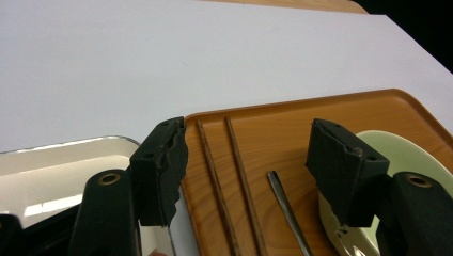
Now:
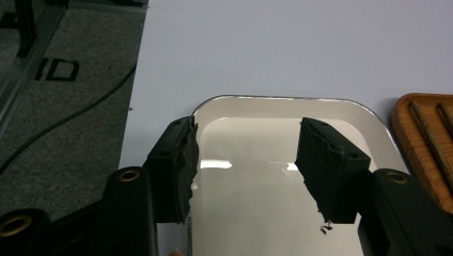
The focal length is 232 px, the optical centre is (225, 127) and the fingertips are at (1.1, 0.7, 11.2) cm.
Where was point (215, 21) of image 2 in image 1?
out of view
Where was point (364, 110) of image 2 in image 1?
[126, 141]
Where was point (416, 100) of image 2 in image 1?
[200, 119]
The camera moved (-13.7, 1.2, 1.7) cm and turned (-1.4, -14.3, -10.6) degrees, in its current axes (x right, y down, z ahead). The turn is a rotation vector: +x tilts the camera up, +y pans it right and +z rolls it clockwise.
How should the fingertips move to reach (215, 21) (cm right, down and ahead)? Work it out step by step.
Same point in image 1: out of view, so can't triangulate
Estimated depth ≈ 23.5 cm
Right of the camera = (x - centre x) * depth / focal length = (215 - 225) * 23.5 / 232 = -1.0 cm
Down from the camera = (y - centre y) * depth / focal length = (21 - 127) * 23.5 / 232 = -10.7 cm
From the fingertips = (right, down, depth) - fingertips = (-1.0, -10.7, 23.5) - (1.1, 0.7, 11.2) = (-2.1, -11.4, 12.3) cm
Would the fingertips close on that exact spot? no
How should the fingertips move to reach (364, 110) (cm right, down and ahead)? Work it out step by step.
Same point in image 1: (126, 141)
Lens distortion: small
With the camera's turn undone = (126, 141) rotated by (1.4, 14.3, 10.6) degrees = (188, 123)
Disparity in x = 188 - 364 = -176 px
Pixels from centre = 188 - 225 = -37 px
Depth = (focal length * move right - pixels from centre * move ahead) / disparity = (232 * (-13.7) - (-37) * 1.7) / (-176) = (-3178.4 - (-62.9)) / (-176) = -3115.5 / (-176) = 17.7 cm
Right of the camera = (x - centre x) * depth / focal length = (364 - 225) * 17.7 / 232 = 10.6 cm
Down from the camera = (y - centre y) * depth / focal length = (110 - 127) * 17.7 / 232 = -1.3 cm
From the fingertips = (right, down, depth) - fingertips = (10.6, -1.3, 17.7) - (1.1, 0.7, 11.2) = (9.5, -2.0, 6.5) cm
Would the fingertips close on that exact spot? no
